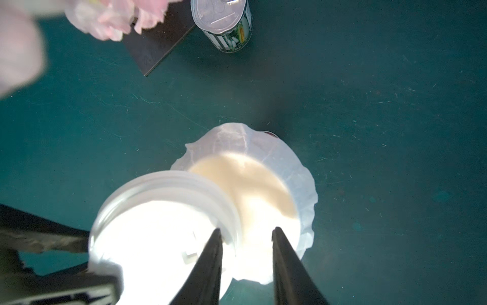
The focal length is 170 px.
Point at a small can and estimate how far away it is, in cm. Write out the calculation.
Location: (222, 18)
Endpoints: (197, 26), (252, 26)
Size in the image = 252 − 197 = 55 px
Actual size ≈ 7.9 cm
Depth = focal length × actual size / size in the image = 170 × 7.9 / 55 = 24.4 cm
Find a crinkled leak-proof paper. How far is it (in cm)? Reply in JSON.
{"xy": [230, 138], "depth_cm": 11.7}
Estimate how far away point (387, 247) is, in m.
0.26
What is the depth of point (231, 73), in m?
0.29
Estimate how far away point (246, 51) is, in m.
0.28
